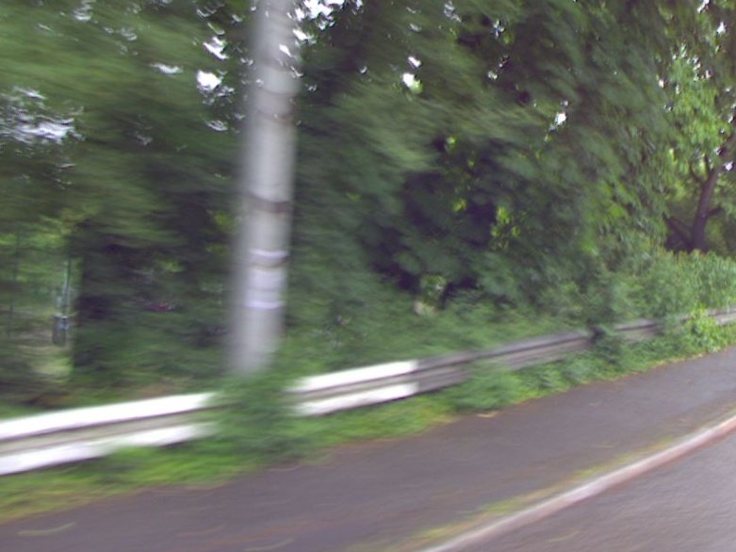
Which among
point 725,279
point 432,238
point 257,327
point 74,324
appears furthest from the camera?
point 725,279

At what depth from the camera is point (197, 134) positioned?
8.56 m

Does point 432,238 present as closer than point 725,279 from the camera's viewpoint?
Yes

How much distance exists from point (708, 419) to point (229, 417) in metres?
4.77

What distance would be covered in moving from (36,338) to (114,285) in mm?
991

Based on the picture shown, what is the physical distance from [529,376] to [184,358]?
3739mm

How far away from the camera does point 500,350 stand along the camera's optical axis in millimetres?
9333

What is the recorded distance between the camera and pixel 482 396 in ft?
29.2

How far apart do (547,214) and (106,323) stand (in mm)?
6498

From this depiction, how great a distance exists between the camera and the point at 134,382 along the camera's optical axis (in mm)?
7427

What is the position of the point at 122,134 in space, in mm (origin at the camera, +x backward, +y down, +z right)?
(-8210, -1186, -2128)

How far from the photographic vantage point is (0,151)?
22.2ft

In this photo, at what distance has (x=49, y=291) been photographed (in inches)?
298

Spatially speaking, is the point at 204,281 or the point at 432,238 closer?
the point at 204,281

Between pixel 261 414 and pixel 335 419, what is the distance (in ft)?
3.03

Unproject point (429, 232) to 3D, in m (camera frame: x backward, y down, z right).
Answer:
(-14.15, -0.63, 0.93)

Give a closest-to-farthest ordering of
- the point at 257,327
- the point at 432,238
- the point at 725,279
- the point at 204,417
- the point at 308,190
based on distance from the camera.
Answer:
the point at 204,417 → the point at 257,327 → the point at 308,190 → the point at 432,238 → the point at 725,279

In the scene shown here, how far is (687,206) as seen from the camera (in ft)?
78.2

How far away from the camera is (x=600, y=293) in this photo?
37.5 feet

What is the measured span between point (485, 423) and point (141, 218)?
11.8 feet

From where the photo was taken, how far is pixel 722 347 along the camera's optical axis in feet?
46.9

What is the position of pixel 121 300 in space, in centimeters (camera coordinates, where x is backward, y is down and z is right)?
(-914, 23, -239)

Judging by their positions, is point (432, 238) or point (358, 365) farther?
point (432, 238)
